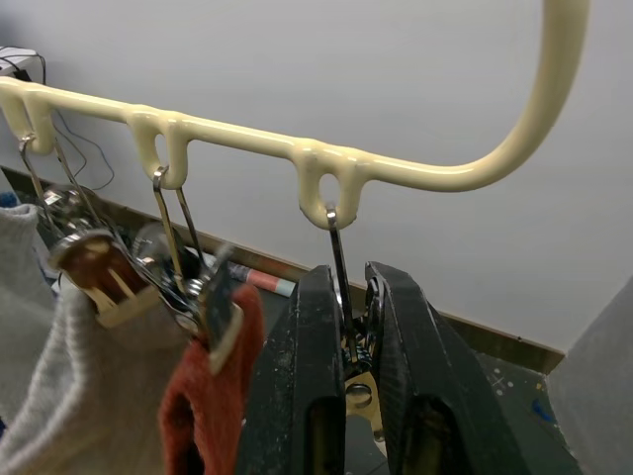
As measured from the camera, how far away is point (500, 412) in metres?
0.06

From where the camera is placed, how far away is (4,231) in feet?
0.52

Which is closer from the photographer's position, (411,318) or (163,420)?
(411,318)

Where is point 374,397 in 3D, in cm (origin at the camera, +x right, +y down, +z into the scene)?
(1.5, 4.1, 9.5)

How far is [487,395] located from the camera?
0.204 feet

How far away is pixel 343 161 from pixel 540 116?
0.143 feet

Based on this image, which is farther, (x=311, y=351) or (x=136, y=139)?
(x=136, y=139)

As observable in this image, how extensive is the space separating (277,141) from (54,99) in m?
0.08

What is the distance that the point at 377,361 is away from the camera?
0.09m

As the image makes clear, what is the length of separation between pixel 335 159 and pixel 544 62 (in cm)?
4.8

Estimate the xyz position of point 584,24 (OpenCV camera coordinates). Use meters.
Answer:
(0.051, -0.040, 0.072)

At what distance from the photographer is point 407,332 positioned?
7.0 cm

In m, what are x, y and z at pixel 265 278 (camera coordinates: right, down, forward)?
(-0.144, 0.129, 1.123)

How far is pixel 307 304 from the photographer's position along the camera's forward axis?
78 mm

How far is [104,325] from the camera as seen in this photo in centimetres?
12.2

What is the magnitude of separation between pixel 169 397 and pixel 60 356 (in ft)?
0.14

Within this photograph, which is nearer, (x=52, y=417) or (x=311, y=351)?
(x=311, y=351)

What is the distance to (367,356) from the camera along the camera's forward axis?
8.9 centimetres

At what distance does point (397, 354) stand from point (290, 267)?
1.05 meters

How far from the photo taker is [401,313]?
0.07m

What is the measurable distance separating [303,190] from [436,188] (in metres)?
0.03
